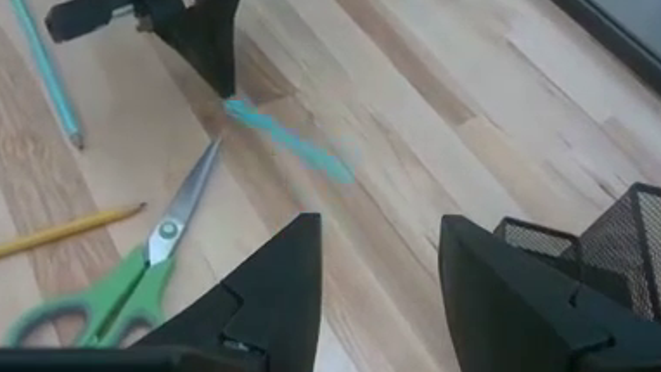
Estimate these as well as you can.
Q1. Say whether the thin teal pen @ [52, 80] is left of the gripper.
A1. yep

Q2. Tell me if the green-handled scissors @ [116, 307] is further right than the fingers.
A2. nope

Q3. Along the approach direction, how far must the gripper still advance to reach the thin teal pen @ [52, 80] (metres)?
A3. Estimated 0.294 metres.

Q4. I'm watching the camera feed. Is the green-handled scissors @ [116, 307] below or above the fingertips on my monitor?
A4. The green-handled scissors @ [116, 307] appears below the fingertips in the picture.

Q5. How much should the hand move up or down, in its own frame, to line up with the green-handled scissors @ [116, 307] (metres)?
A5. Go 0.142 metres down.

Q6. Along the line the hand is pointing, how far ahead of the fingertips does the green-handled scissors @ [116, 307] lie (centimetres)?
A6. That'd be 16.4 centimetres.

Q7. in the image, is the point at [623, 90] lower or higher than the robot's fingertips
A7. In the image, the point at [623, 90] appears higher than the robot's fingertips.

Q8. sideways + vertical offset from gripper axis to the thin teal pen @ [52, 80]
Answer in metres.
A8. It's 0.209 metres left and 0.046 metres down in the gripper's frame.

